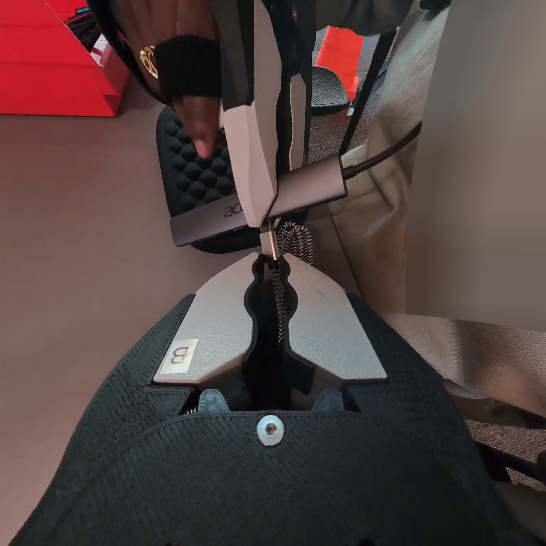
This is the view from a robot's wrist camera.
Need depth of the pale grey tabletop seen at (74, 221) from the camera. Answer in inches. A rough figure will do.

That's 8 in.

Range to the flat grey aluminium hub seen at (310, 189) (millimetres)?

Depth: 117 mm.

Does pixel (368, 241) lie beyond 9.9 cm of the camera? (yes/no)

yes

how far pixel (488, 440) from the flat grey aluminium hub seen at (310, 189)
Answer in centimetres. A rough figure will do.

Roughly 112 cm in a straight line.

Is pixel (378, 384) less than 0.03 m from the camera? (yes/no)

no

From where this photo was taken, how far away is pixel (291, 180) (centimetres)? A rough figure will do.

12 cm from the camera.

